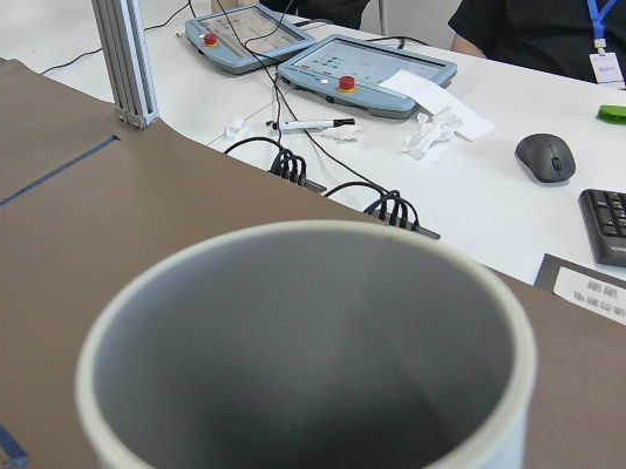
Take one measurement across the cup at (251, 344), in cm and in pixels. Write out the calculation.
Real size ≈ 8.0 cm
Endpoints: (83, 344), (533, 344)
Size in pixels = 533 - 83 = 450 px
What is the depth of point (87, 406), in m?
0.086
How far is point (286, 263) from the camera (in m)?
0.135
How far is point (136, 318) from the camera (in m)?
0.114
